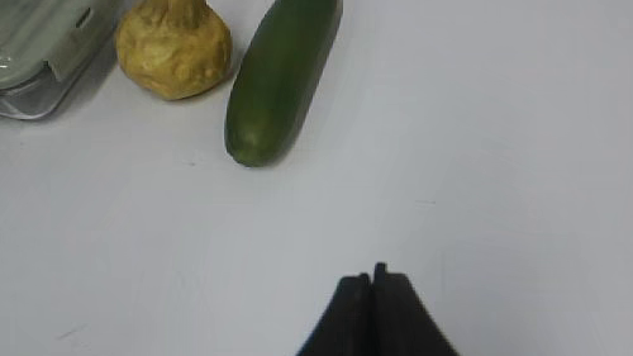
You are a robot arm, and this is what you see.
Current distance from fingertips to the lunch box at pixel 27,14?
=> 15.0 in.
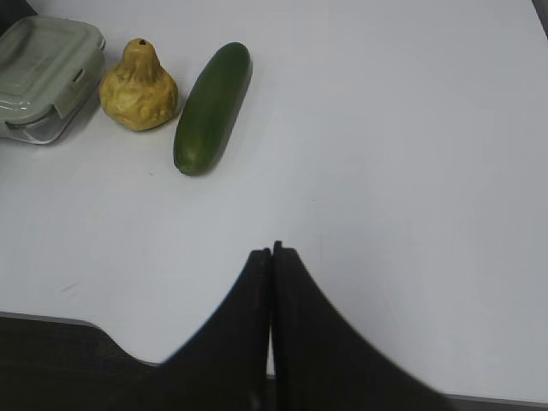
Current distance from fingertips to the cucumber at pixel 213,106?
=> 12.4 in.
